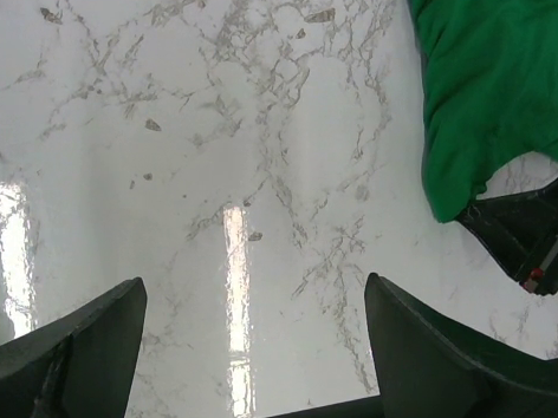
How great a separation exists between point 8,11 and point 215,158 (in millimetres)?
150

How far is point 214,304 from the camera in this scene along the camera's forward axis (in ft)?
1.063

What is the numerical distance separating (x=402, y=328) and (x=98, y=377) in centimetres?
7.2

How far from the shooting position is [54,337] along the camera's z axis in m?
0.091

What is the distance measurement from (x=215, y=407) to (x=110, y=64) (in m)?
0.247

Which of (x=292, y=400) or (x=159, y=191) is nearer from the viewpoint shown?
(x=159, y=191)

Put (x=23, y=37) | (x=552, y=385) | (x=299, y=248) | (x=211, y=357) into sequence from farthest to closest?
(x=299, y=248) > (x=211, y=357) > (x=23, y=37) > (x=552, y=385)

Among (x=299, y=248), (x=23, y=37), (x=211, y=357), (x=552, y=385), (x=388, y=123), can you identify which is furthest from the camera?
(x=388, y=123)

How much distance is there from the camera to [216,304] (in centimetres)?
32.5

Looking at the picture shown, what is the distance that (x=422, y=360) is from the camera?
0.098 metres

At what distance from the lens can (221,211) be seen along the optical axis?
323mm

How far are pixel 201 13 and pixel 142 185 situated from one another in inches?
4.79

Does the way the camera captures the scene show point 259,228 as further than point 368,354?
No

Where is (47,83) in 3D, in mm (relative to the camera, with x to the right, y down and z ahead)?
(-141, -76, 277)

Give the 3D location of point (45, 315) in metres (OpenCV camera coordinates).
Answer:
(-0.147, 0.068, 0.282)

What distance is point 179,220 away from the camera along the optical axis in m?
0.312

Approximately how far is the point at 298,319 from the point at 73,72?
23.0cm

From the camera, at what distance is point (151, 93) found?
0.989 ft

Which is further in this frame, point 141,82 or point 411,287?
point 411,287

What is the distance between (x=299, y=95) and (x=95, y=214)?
16.6 centimetres

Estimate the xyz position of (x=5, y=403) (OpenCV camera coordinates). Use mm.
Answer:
(-40, 29, 64)

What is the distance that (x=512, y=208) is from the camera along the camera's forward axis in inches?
13.34

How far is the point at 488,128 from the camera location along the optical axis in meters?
0.387
